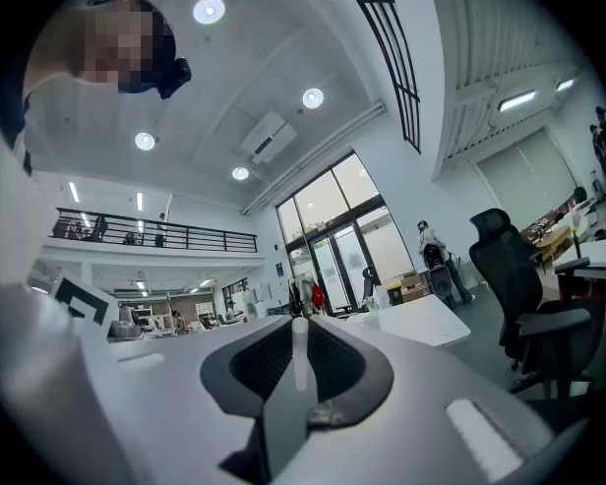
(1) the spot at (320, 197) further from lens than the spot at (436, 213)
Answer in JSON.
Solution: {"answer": true}
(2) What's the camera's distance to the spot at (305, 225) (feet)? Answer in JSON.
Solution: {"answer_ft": 14.7}
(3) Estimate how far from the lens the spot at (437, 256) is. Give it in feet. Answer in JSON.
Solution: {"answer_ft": 5.5}
